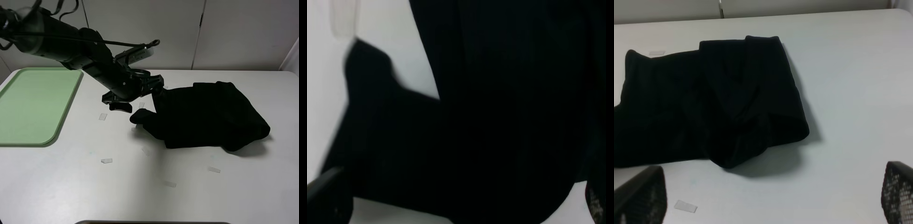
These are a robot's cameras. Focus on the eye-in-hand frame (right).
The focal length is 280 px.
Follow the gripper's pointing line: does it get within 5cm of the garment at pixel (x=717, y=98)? Nope
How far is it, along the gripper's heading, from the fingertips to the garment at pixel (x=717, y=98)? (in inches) 13.4in in the pointing direction.
